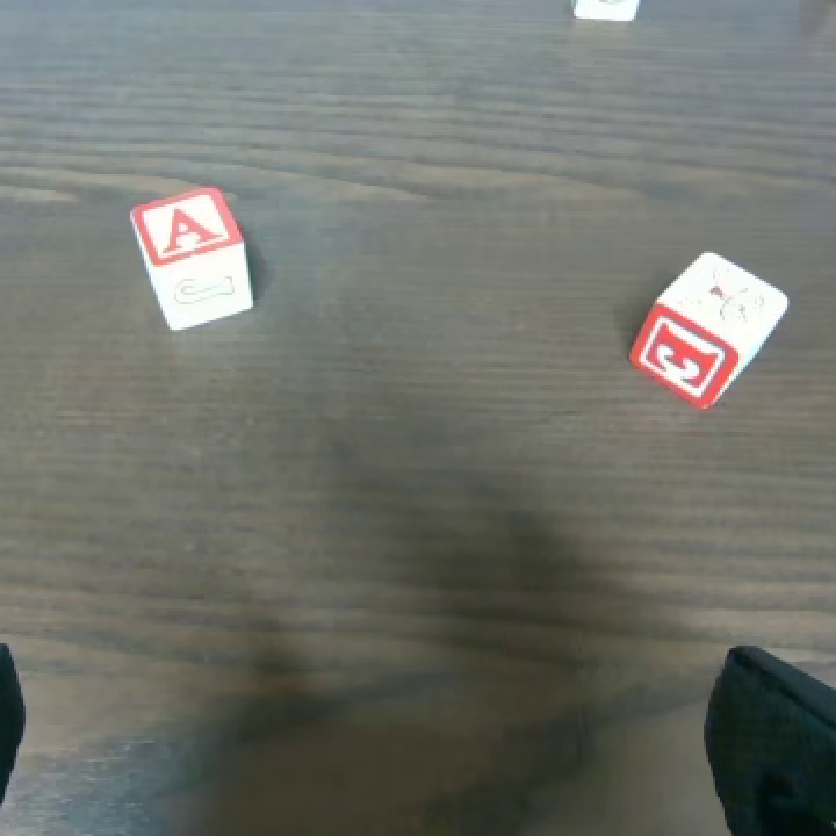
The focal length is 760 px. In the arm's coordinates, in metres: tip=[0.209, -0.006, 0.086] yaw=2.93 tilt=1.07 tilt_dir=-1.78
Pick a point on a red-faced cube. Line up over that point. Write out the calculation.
Red-faced cube: pixel (191, 240)
Going straight down, the gripper lands at: (347, 803)
Error right in the picture ≈ -0.051 m
Error up in the picture ≈ 0.154 m
Picture right, in the arm's axes = (cos(yaw), sin(yaw)) = (cos(2.93), sin(2.93)) = (-0.978, 0.210)
Picture up, in the arm's axes = (-sin(yaw), cos(yaw)) = (-0.210, -0.978)
Move = error right × picture right + error up × picture up = -0.051 × (-0.978, 0.210) + 0.154 × (-0.210, -0.978) = (0.018, -0.161) m
New position = tip + move = (0.209, -0.006) + (0.018, -0.161) = (0.227, -0.167) m
Distance to move = √(0.018² + (-0.161)²) = 0.162 m
Lined up before moving (within 0.02 m)? 0.162 ≥ 0.02, so no
